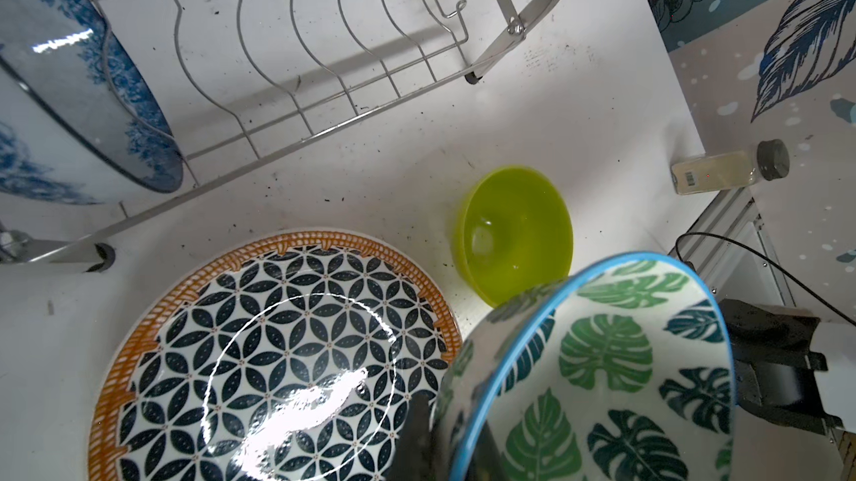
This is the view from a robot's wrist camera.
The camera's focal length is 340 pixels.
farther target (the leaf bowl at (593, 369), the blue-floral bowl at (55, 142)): leaf bowl
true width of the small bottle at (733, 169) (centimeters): 4
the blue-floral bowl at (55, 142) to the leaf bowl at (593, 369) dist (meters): 0.20
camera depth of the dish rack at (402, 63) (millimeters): 300
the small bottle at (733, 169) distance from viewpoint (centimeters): 40
